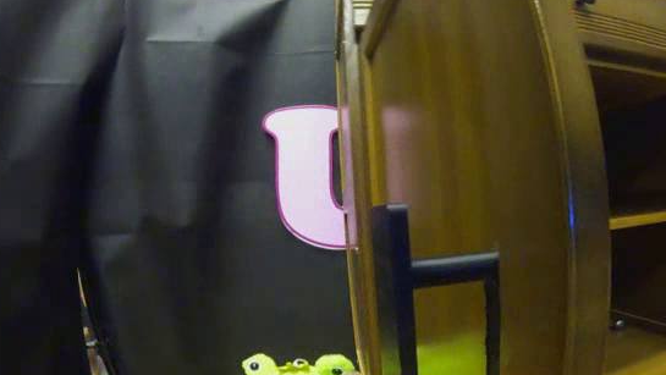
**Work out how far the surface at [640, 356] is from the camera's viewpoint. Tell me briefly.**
From where the picture was taken, the surface at [640, 356] is about 41.9 cm away.

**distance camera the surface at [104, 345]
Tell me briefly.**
The depth of the surface at [104, 345] is 46.6 cm.

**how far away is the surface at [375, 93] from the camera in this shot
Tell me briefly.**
The surface at [375, 93] is at a depth of 33.2 cm.

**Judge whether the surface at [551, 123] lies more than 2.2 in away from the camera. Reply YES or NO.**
YES

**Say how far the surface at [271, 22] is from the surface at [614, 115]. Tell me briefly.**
Taking depth into account, the surface at [271, 22] and the surface at [614, 115] are 68.5 cm apart.

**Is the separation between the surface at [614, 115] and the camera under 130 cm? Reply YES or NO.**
YES

